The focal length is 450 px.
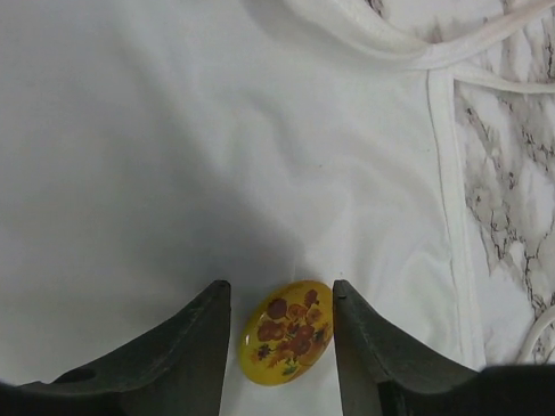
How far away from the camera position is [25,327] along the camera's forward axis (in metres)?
0.131

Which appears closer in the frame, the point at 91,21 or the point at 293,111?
the point at 91,21

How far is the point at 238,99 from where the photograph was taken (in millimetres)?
142

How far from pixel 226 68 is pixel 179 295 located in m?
0.074

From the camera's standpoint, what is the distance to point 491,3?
17.4 centimetres

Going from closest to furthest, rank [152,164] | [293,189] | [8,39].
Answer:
1. [8,39]
2. [152,164]
3. [293,189]

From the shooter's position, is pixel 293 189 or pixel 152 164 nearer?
pixel 152 164

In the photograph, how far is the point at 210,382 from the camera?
113 millimetres

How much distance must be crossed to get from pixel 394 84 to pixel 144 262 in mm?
108

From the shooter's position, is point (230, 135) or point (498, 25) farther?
point (498, 25)

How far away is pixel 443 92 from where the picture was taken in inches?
6.87

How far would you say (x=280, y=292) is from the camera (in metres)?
0.157

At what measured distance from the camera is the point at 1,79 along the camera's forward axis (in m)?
0.117

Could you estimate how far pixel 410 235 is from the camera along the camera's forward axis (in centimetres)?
18.3

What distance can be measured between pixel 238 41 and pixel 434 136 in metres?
0.087

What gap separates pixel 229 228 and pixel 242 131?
0.032 metres

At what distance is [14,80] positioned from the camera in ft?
0.387

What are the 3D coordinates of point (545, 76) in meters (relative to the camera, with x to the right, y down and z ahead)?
(0.119, -0.058, 0.195)

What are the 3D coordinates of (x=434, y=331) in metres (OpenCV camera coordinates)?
(0.073, 0.057, 0.202)

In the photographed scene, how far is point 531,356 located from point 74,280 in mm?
238

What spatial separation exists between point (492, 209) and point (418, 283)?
0.165ft

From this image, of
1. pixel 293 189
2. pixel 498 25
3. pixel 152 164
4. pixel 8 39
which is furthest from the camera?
pixel 498 25

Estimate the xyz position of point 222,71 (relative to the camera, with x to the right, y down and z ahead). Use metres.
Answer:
(-0.016, -0.041, 0.139)
